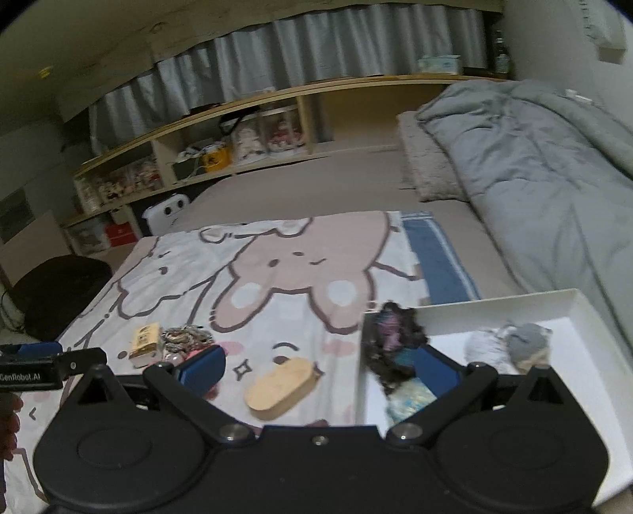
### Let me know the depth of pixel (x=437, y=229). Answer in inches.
approx. 22.1 inches

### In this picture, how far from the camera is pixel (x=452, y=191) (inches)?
approx. 28.1 inches

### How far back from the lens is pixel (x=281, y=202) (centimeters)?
approx. 83.9 centimeters

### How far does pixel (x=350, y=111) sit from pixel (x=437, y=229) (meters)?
approx. 0.939 meters

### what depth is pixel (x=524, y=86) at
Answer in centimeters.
approx. 61.6 centimeters

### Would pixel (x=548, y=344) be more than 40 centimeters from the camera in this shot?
no

